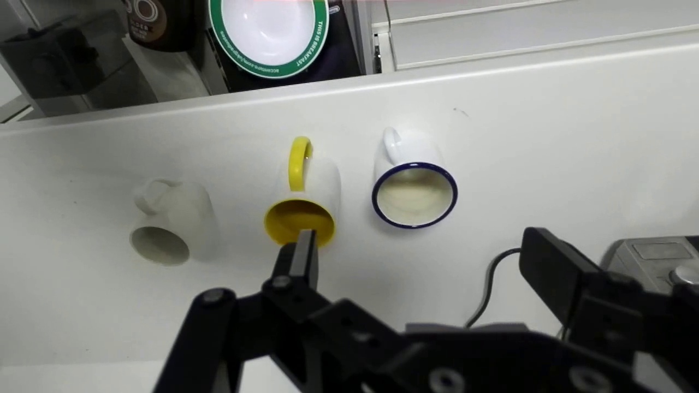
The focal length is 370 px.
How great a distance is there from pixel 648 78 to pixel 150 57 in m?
0.651

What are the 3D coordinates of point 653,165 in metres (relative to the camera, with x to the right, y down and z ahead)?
(0.379, -0.037, 0.459)

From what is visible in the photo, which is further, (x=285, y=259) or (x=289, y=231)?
(x=289, y=231)

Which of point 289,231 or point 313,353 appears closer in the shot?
point 313,353

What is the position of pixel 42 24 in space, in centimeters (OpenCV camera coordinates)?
(-46.7, -26.5, 58.0)

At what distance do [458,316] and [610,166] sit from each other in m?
0.350

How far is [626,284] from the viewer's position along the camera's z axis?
0.360ft

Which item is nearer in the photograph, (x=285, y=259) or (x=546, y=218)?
(x=285, y=259)

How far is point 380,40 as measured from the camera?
553 mm

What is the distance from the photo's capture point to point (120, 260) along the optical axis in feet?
2.037

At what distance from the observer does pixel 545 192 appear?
0.490 metres

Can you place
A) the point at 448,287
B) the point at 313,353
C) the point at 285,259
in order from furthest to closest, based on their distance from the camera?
the point at 448,287 > the point at 285,259 > the point at 313,353

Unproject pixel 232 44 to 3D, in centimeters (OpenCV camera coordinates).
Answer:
(-15.8, -21.5, 53.1)

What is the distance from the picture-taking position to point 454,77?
401 millimetres

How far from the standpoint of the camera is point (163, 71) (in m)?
0.592

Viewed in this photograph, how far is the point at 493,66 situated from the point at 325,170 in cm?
21.8

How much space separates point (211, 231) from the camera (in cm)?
55.3

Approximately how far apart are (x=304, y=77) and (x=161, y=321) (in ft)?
1.785

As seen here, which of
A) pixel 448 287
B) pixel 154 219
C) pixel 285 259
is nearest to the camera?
pixel 285 259

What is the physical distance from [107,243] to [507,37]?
657 millimetres

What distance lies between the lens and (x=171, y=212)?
1.446 feet

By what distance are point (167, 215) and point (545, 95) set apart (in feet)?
1.462

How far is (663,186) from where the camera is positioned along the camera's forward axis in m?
0.477
